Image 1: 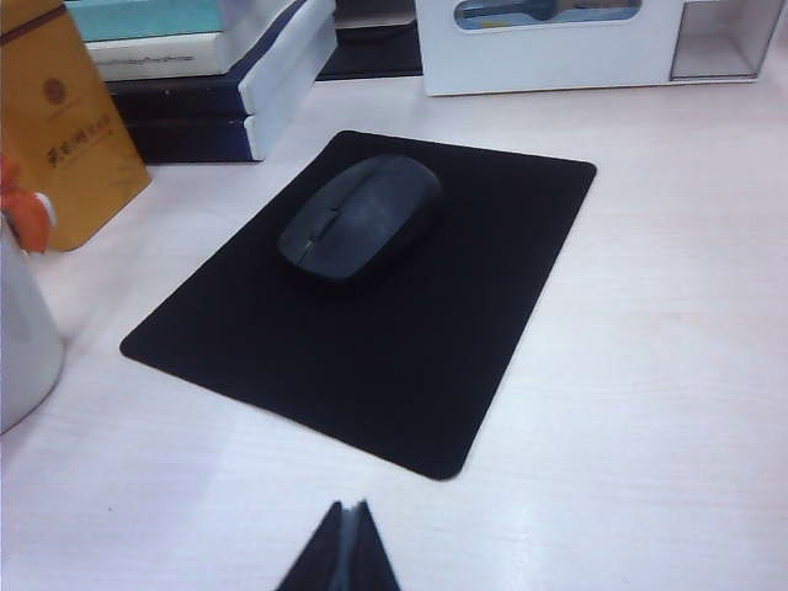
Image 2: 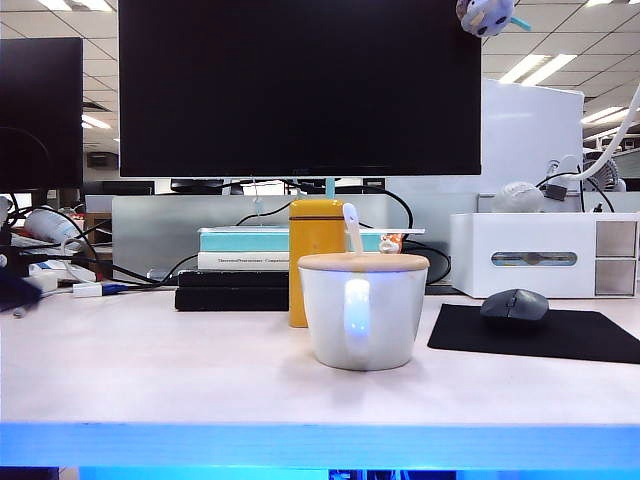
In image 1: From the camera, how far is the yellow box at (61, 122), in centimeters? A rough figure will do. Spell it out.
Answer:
Thirty-two centimetres.
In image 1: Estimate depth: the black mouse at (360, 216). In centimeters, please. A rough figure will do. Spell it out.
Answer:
Twenty-eight centimetres.
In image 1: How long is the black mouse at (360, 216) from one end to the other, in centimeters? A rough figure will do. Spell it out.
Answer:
Nine centimetres.
